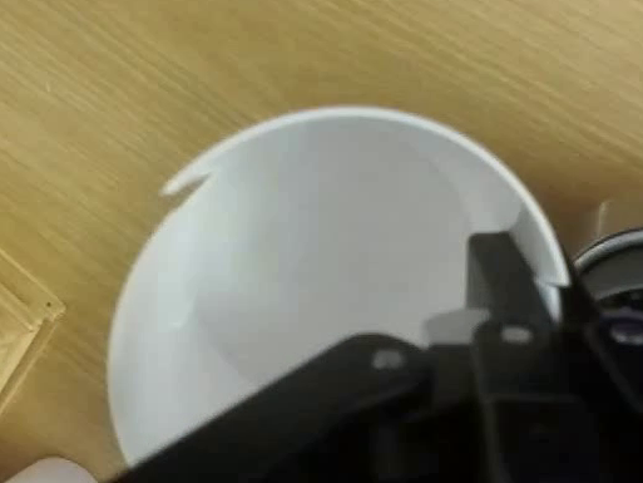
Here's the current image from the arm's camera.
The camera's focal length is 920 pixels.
### Depth reading at point (8, 132) in centimetres? Roughly is fine.
~54 centimetres

### How far apart are point (8, 132) and point (298, 259) in real space, point to point in centimetres? Roughly is fine.
~39 centimetres

### what is distance between point (634, 162) and point (226, 429)
Answer in centimetres. Roughly is fine.
~36 centimetres

### Point (208, 137) — depth in centimetres? Roughly is fine.
~50 centimetres

### How far back from the lens is point (301, 432) in centimetres? Roughly is fine.
~11 centimetres

### dist point (41, 378) to point (301, 432) in centimetres? Roughly is fine.
~51 centimetres

### Let me know the depth of point (226, 429). Answer in centimetres. Roughly is fine.
~11 centimetres

